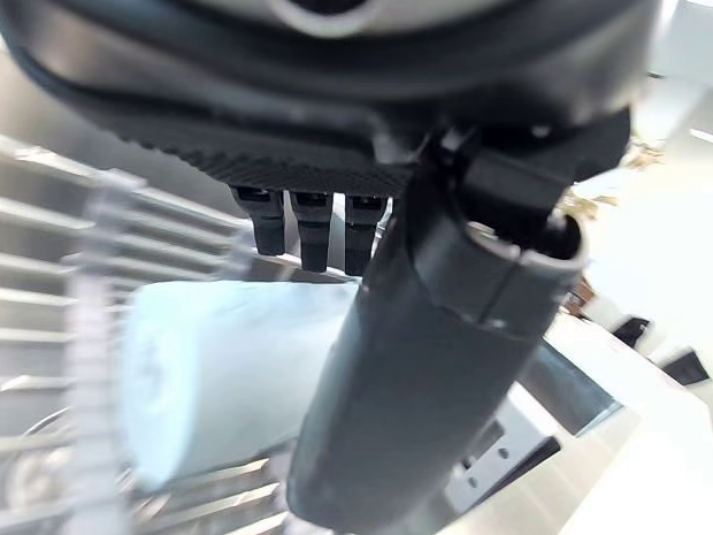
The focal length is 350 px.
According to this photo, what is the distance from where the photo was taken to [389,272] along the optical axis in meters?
0.061

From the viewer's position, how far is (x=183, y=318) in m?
0.124

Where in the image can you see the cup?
[215,371]

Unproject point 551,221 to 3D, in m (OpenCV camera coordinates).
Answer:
(0.033, -0.008, 0.057)

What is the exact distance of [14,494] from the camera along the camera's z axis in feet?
0.439

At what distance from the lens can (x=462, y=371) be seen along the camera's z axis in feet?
0.198

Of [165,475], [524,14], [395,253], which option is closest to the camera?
[524,14]

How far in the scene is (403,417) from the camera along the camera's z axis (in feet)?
0.220

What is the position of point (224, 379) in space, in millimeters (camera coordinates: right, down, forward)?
(-45, 38, 119)

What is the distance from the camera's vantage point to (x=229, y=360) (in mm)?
122

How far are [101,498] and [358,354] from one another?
0.392ft

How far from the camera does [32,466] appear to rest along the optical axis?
0.145 metres

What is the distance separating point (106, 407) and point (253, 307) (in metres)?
0.076

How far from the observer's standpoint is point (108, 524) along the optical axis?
11.4 cm

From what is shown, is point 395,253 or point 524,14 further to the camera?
point 395,253

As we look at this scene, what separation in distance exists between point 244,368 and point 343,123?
100mm

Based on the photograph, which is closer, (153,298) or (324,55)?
(324,55)

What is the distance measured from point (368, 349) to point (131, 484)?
0.380 feet
